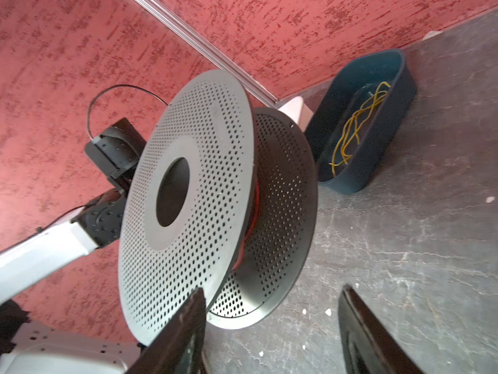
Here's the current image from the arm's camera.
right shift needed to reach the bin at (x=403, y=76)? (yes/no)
yes

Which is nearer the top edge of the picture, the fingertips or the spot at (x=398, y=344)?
the fingertips

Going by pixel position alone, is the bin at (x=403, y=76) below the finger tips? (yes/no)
no

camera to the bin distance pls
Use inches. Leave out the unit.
13.6

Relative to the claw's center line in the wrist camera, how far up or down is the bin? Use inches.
up by 1.9

